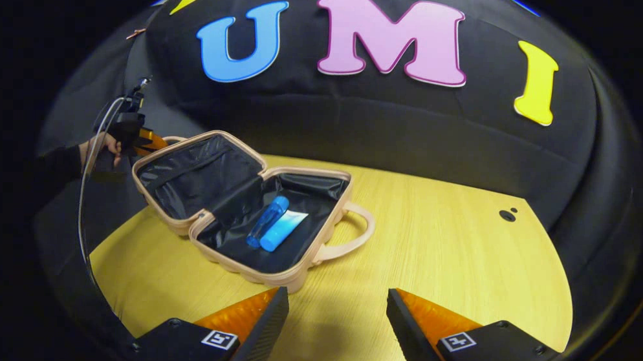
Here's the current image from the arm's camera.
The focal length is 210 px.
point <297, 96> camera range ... 544 mm.
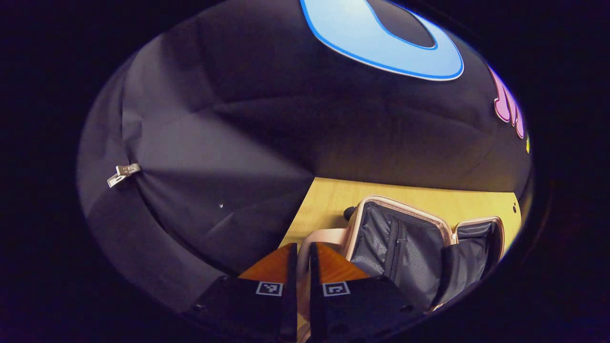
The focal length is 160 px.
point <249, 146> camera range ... 301 mm.
